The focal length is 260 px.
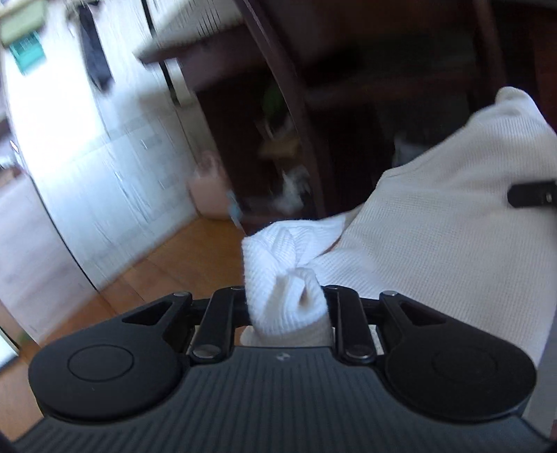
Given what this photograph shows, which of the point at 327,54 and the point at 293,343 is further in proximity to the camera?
the point at 327,54

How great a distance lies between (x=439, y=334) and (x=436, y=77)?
1.187 feet

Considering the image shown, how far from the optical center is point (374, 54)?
32.2 centimetres

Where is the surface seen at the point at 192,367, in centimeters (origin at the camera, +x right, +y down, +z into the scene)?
(-2.3, 3.9, 5.6)

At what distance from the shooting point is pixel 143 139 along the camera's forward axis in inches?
39.82

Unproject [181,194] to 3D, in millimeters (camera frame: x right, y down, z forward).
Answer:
(-493, -112, 1201)

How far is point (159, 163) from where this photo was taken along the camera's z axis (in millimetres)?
1088

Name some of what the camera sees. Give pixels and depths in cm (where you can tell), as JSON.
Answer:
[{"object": "wooden floor", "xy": [146, 265], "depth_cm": 99.2}, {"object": "white waffle-knit garment", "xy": [435, 244]}, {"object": "pink bag", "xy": [209, 192], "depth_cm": 108.9}]

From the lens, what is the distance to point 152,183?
1.073 m

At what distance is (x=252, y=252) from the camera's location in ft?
0.383

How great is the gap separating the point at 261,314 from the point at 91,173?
1105 mm

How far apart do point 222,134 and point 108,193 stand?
0.575m

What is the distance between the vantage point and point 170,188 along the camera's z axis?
115.2 centimetres

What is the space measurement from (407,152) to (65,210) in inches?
47.48

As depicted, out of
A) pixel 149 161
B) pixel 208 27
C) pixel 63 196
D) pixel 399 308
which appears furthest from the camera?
pixel 149 161

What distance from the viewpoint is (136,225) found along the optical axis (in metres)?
1.031

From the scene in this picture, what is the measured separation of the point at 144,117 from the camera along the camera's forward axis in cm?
99.9
